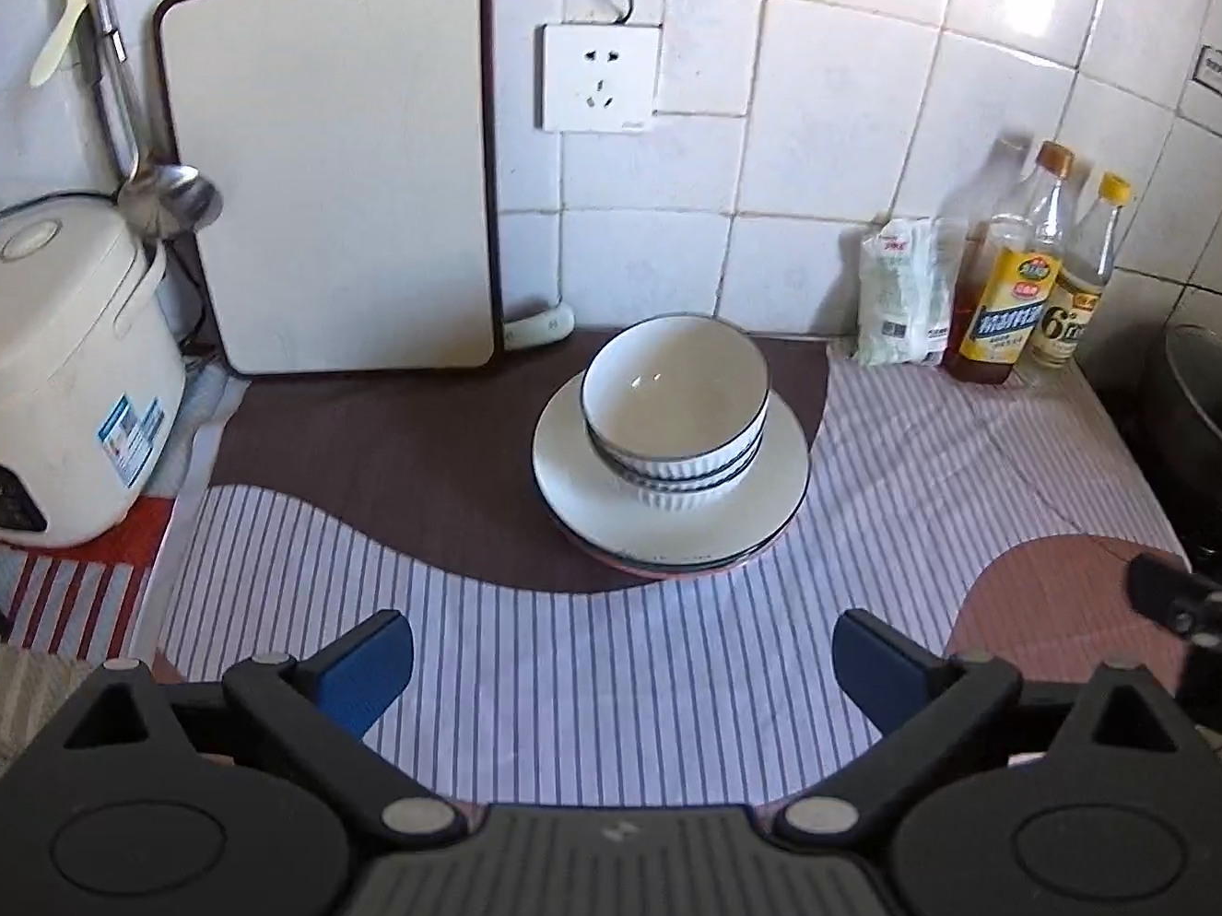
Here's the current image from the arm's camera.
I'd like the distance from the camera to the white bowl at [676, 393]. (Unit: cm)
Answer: 45.0
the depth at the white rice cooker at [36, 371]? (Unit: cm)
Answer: 34.4
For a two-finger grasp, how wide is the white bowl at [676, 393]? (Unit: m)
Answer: 0.117
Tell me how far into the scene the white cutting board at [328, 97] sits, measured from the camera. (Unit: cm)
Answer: 43.7
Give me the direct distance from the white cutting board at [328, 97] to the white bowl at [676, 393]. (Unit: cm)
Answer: 34.3
